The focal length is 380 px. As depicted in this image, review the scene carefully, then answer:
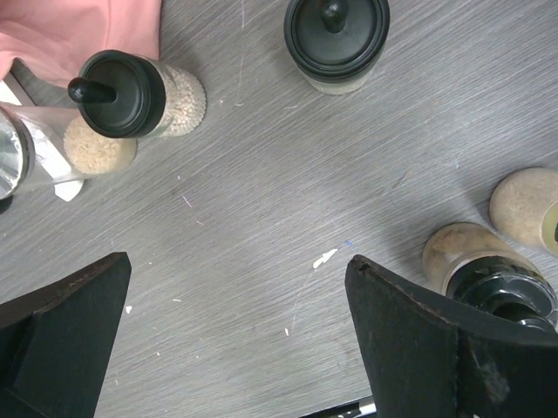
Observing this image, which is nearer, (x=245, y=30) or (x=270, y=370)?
(x=245, y=30)

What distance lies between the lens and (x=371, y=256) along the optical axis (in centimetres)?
36.3

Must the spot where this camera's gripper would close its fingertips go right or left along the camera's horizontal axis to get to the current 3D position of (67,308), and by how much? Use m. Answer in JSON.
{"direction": "left", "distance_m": 0.036}

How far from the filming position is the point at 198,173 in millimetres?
374

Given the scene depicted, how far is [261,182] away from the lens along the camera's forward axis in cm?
36.5

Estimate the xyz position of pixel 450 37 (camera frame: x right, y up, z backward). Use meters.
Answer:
(0.136, 0.138, -0.316)

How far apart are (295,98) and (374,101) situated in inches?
2.69

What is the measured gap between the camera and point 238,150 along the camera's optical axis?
0.36 metres

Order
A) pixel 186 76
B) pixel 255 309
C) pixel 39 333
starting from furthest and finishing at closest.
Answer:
1. pixel 255 309
2. pixel 186 76
3. pixel 39 333

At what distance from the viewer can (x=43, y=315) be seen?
0.08 meters

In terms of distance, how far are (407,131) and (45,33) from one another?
336mm

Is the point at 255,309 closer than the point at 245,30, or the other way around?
the point at 245,30

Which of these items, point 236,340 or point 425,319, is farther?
point 236,340

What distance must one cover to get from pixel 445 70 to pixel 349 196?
128mm

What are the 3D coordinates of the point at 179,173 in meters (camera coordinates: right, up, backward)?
(-0.102, 0.036, -0.377)

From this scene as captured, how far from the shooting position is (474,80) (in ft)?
1.05

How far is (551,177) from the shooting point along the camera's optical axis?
29.6cm

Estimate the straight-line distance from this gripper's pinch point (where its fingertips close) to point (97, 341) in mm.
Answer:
57

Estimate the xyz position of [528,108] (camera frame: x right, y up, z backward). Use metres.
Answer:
(0.196, 0.080, -0.318)

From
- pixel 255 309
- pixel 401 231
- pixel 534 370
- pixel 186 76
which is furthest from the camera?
pixel 255 309

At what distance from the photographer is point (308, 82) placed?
1.114ft

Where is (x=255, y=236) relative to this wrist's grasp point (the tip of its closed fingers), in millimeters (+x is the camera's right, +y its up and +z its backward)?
(-7, -8, -230)

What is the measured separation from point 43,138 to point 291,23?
7.36 inches

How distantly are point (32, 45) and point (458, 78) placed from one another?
360 mm

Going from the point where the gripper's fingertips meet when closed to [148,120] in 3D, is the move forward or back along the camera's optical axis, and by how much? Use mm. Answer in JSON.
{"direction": "forward", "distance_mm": 118}

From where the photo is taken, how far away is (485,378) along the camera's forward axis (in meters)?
0.07

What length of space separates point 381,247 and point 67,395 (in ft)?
1.00
